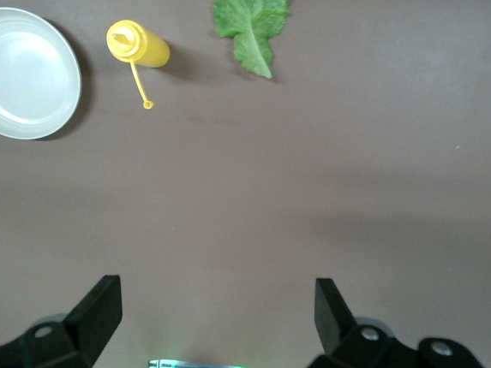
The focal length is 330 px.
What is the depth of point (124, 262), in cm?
61.5
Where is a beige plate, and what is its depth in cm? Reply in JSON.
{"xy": [19, 72], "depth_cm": 52.9}
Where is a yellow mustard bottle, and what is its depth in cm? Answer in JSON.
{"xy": [140, 44], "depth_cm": 38.8}
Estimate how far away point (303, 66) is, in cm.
52.9
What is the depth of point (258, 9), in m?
0.492
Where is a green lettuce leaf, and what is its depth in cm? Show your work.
Position in the image: (252, 10)
Edge pixels: (213, 7), (284, 27)
Size in pixels = sqrt((284 - 213)**2 + (27 - 7)**2) = 74 px
Real size ~ 11.4 cm
Distance = focal length * real size / size in pixels = 330 * 11.4 / 74 = 50.8 cm
